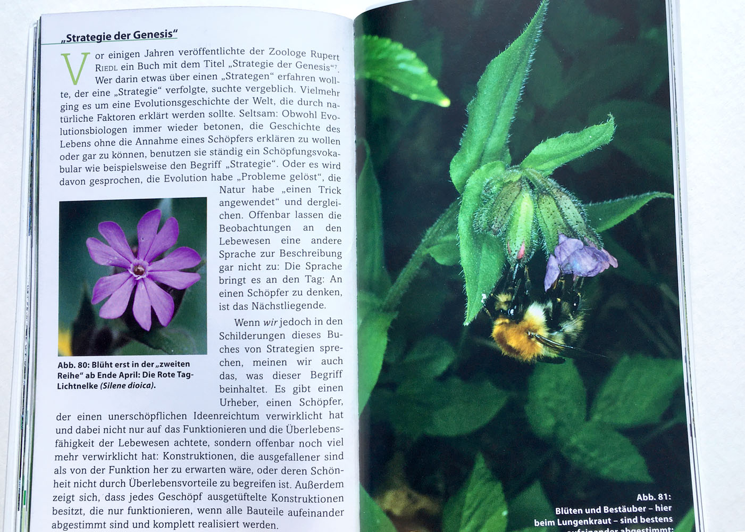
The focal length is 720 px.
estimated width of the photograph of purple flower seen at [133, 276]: 2 in
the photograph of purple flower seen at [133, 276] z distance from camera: 10 in
